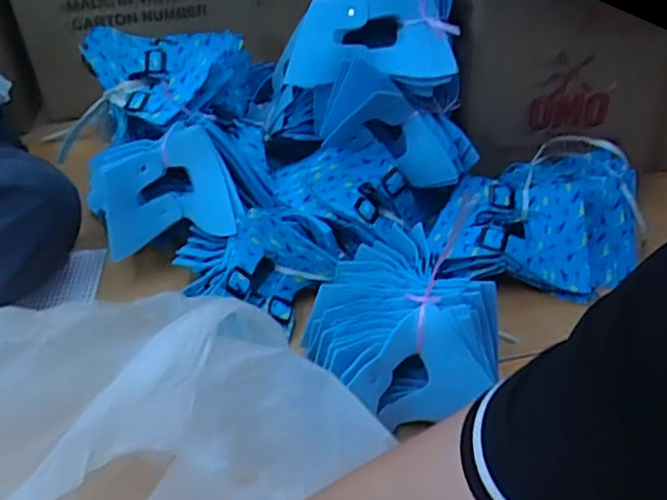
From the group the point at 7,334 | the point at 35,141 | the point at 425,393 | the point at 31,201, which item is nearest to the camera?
the point at 7,334

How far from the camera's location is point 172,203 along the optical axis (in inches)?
31.85

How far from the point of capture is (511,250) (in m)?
0.77

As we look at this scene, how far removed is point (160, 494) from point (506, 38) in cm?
64.9

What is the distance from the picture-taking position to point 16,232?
2.456ft

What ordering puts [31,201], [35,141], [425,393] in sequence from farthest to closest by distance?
[35,141], [31,201], [425,393]

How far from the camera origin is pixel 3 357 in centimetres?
46.1

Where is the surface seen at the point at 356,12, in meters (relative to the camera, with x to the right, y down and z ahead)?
(0.027, -0.286, 0.782)

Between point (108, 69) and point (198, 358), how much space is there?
1.798 feet

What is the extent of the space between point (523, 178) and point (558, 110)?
0.10m

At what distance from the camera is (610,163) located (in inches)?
33.31

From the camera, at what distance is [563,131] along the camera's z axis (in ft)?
2.77

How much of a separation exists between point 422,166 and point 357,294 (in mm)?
218

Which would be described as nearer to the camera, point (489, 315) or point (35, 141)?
point (489, 315)

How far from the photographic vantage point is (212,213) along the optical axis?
0.82 metres

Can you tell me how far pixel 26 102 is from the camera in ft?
4.06

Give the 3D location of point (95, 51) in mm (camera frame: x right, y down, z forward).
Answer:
(-324, -270, 883)

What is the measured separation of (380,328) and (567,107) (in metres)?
0.42

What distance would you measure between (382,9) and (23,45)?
0.76 m

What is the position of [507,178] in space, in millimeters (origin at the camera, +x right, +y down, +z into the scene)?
(223, -91, 828)

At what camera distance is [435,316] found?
61.0 cm

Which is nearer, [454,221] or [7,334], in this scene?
[7,334]

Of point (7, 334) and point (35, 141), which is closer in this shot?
point (7, 334)
